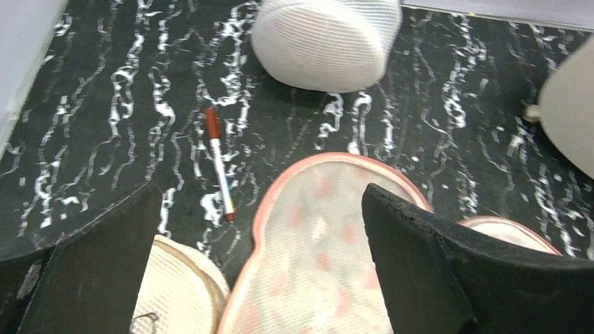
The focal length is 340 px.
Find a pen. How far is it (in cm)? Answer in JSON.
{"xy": [210, 117], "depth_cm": 42.1}
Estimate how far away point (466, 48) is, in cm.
50.1
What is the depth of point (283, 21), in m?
0.34
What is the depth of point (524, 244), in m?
0.37
